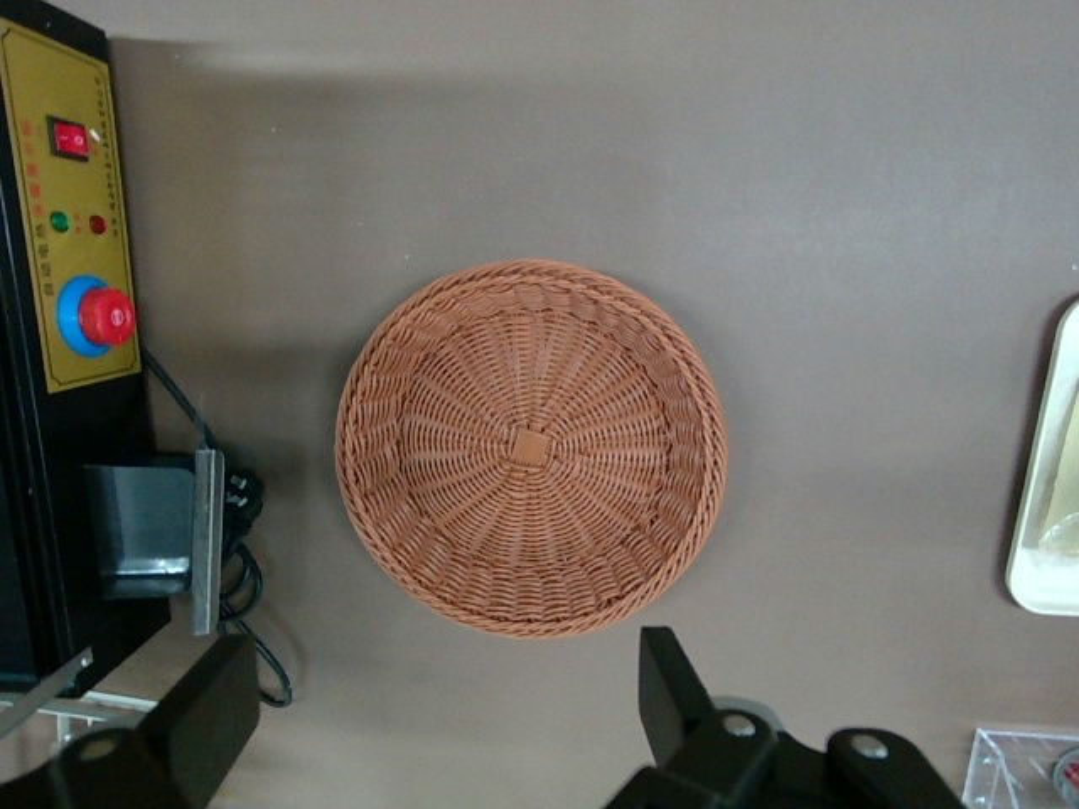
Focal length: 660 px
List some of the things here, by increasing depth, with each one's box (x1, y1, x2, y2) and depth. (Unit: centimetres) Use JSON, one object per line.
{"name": "round wicker basket", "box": [336, 260, 727, 637], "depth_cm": 52.9}
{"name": "clear plastic box", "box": [963, 728, 1079, 809], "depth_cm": 57.9}

